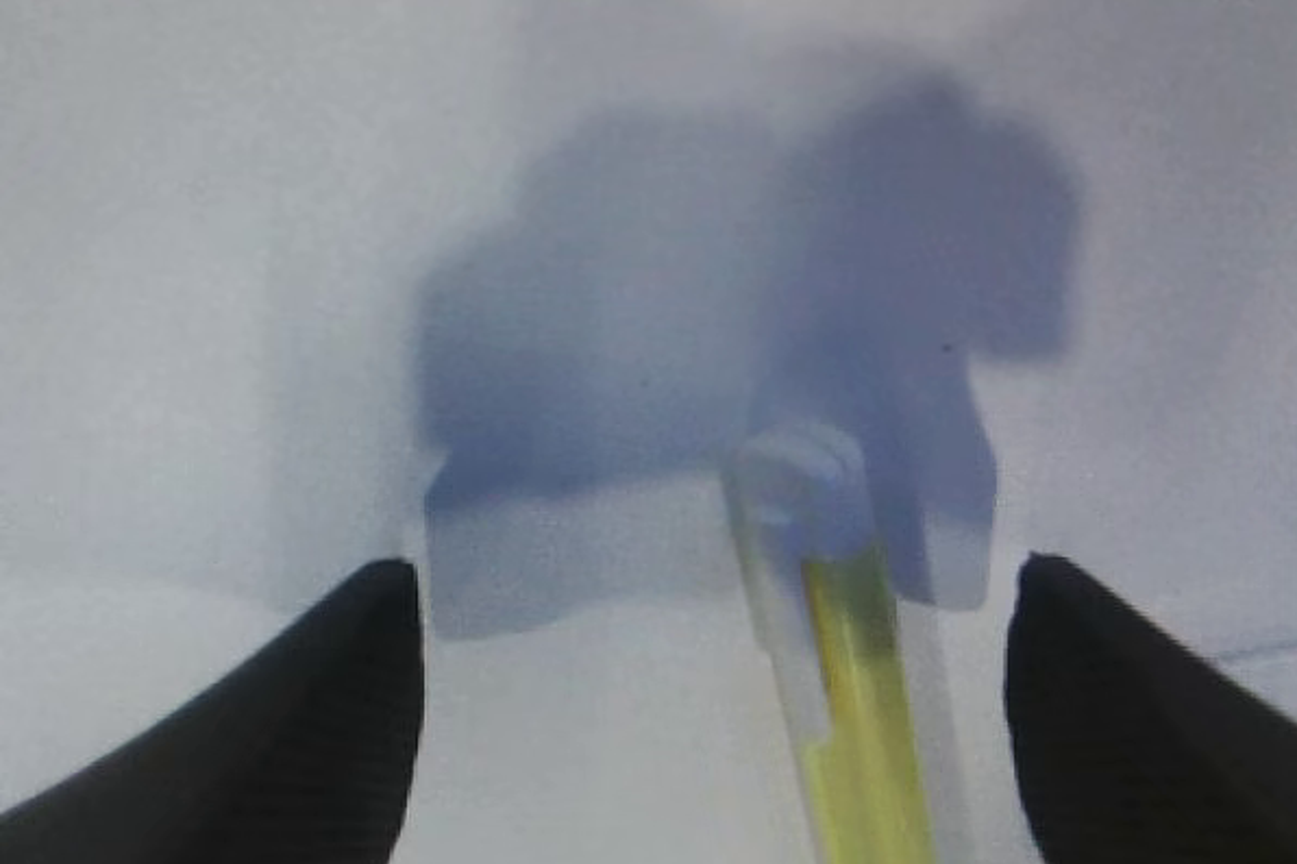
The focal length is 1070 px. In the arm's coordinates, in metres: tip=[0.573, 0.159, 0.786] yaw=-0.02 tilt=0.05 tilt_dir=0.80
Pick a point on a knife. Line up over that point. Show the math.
Knife: pixel (854, 719)
Going straight down, the gripper lands at: (713, 589)
Offset right in the picture: about 0.015 m
Offset up in the picture: about -0.012 m
Picture right, in the arm's axes = (cos(yaw), sin(yaw)) = (cos(-0.02), sin(-0.02)) = (1.000, -0.020)
Picture up, in the arm's axes = (-sin(yaw), cos(yaw)) = (0.020, 1.000)
Move = offset right * picture right + offset up * picture up = 0.015 * (1.000, -0.020) + (-0.012) * (0.020, 1.000) = (0.015, -0.012) m
Goal = tip + move = (0.573, 0.159) + (0.015, -0.012) = (0.588, 0.147) m
Length of the move = sqrt(0.015^2 + (-0.012)^2) = 0.019 m
Lined up before moving (within 0.02 m)? 0.019 < 0.02, so yes
